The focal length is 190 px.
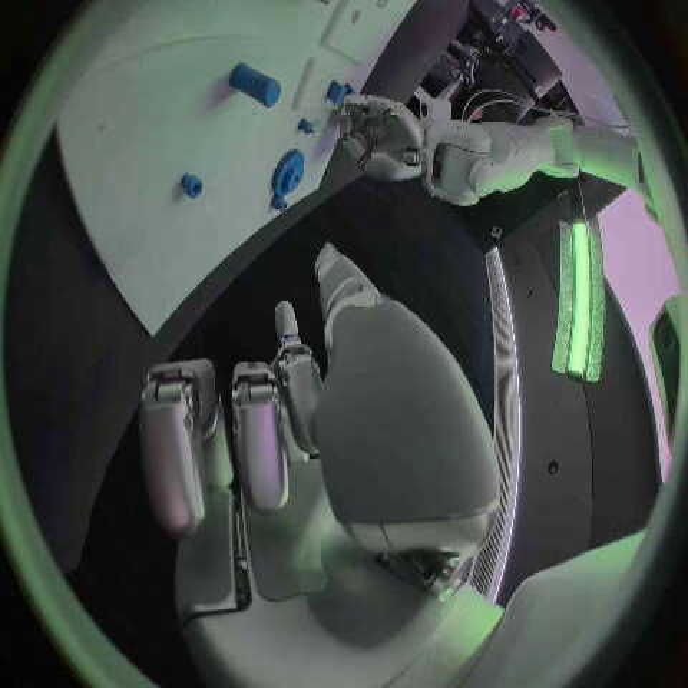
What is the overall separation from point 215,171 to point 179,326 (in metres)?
0.19

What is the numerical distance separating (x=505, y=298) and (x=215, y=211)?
237.2cm

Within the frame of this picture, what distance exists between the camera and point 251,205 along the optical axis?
0.725ft

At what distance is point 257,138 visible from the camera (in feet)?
0.48

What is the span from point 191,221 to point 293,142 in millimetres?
156

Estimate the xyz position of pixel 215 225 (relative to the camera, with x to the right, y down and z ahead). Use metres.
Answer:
(-0.143, -0.111, 0.182)

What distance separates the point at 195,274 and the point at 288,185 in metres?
0.16

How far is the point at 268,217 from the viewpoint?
28.2 cm

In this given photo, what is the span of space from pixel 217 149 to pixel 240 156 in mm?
38

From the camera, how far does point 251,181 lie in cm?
18.8

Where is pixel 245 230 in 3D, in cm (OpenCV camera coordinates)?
(-13.8, -13.6, 24.8)

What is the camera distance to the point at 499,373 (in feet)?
4.29

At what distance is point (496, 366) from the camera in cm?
135.8

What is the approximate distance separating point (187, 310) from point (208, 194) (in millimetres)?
155

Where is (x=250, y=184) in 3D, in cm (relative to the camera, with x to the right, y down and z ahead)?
(-10.8, -15.6, 18.9)

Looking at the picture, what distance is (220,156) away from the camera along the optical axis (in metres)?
0.12

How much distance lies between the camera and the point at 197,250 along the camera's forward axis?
0.578ft

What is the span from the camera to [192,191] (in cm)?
9.9
